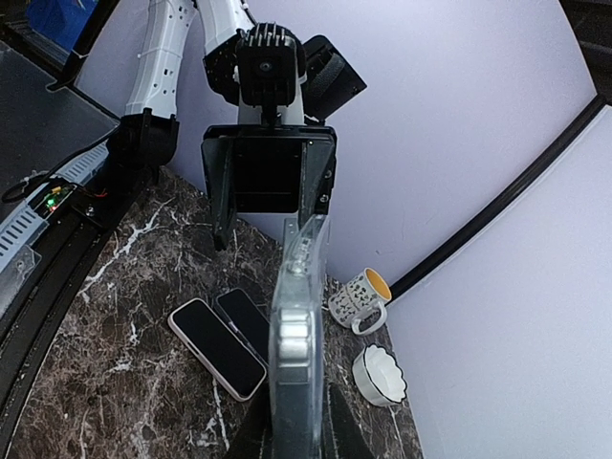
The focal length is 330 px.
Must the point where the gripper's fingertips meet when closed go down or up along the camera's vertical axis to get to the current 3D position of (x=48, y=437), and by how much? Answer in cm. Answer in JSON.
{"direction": "down", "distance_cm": 13.5}

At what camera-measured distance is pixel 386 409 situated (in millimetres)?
586

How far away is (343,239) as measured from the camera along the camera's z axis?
83.7 cm

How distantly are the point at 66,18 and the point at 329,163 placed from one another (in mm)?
810

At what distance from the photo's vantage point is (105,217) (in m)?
0.418

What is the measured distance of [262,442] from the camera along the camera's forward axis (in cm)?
6.1

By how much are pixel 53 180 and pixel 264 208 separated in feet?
1.191

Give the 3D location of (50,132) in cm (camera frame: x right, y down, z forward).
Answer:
(-41.8, -16.5, 42.9)

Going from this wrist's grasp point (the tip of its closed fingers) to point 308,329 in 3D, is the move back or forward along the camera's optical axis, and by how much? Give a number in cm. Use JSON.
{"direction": "back", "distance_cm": 2.8}

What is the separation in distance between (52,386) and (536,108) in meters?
1.062

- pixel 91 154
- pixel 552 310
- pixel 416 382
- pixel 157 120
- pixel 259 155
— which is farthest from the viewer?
pixel 416 382

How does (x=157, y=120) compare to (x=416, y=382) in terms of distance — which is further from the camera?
(x=416, y=382)

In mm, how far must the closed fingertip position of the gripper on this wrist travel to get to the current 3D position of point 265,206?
171

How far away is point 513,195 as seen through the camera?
2.516ft

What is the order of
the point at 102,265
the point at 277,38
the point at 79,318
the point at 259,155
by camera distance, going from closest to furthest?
1. the point at 277,38
2. the point at 259,155
3. the point at 79,318
4. the point at 102,265

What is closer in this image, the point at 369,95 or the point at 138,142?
the point at 138,142

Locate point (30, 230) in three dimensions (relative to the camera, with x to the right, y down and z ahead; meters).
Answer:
(-0.328, 0.001, 0.311)

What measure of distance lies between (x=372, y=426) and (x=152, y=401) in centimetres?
40.9

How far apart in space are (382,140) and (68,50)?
2.629 feet

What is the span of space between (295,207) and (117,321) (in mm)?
262

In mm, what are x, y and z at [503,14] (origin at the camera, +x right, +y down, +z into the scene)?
(459, -478, 517)

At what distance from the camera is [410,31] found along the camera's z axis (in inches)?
21.67

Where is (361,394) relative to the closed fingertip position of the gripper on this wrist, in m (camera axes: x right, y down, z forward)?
(0.125, 0.264, 0.476)

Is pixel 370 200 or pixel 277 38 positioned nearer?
pixel 277 38

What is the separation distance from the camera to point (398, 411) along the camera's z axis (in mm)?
610

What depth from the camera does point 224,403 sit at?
0.367 m

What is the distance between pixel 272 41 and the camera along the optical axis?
0.167m
